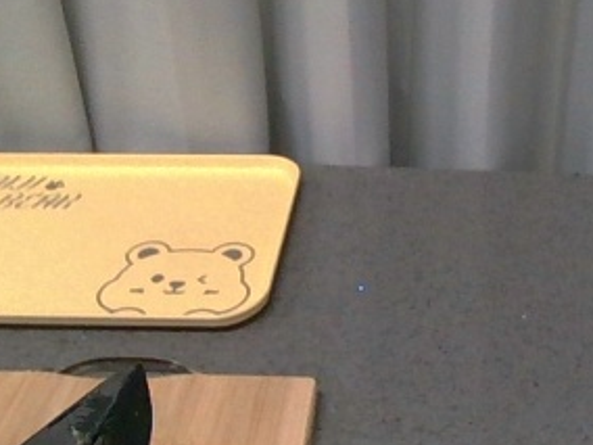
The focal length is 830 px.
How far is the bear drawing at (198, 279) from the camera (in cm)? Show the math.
True size ≈ 9.6 cm
Endpoints: (114, 277), (245, 281)
Size in the image = √((245 - 114)² + (281 - 277)²) = 131 px
Depth = focal length · true size / size in the image = 830 · 9.6 / 131 = 60.8 cm
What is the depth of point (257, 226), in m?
0.66
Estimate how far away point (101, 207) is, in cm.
68.1
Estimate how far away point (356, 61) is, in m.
0.69
